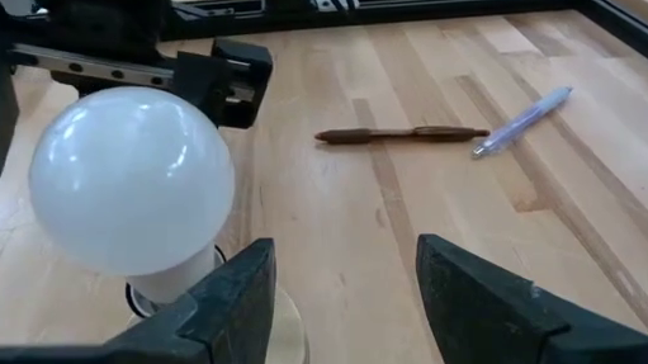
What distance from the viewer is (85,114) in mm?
115

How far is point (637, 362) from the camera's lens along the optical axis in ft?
0.144

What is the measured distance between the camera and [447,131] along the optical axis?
341mm

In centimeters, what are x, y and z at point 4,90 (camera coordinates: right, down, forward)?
(-14.1, -4.0, 17.5)

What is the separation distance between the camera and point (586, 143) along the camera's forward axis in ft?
1.101

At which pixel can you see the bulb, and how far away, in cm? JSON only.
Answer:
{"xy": [132, 180], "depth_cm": 11.0}

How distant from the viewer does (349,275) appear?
0.822ft

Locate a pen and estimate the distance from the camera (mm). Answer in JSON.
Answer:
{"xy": [523, 123], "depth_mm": 346}

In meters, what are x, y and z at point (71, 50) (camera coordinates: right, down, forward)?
(-0.124, -0.064, 0.196)

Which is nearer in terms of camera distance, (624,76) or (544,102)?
(544,102)

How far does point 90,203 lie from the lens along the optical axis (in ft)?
0.355

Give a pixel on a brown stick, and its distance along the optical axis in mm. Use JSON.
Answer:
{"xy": [397, 135], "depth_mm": 343}

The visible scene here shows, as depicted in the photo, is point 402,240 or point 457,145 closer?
point 402,240

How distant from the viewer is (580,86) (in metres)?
0.395

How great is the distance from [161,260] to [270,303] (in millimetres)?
46

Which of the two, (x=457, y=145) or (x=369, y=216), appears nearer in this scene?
(x=369, y=216)

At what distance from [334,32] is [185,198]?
421 millimetres

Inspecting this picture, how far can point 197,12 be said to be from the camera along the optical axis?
0.493 metres

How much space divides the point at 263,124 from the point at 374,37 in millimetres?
202

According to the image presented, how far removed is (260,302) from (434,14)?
507 mm
